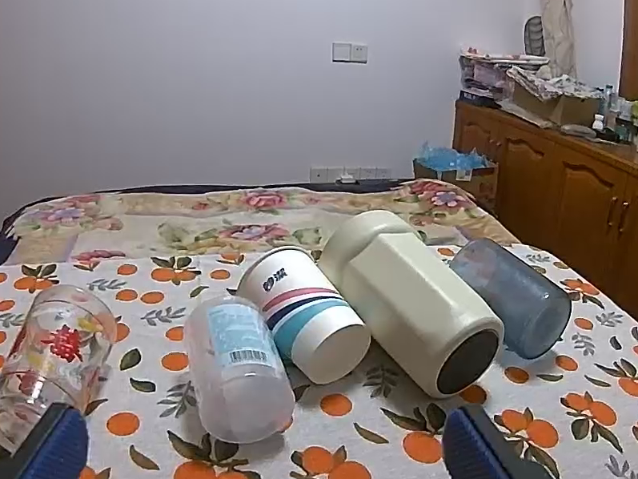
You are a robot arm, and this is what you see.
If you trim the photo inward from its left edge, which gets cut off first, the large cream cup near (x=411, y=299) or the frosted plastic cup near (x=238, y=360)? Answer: The frosted plastic cup.
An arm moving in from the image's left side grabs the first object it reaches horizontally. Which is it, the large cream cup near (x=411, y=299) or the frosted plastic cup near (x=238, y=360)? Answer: The frosted plastic cup.
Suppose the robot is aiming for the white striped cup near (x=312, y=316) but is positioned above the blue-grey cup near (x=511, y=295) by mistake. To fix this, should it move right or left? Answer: Left.
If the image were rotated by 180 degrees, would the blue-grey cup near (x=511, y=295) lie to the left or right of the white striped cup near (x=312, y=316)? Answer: Left.
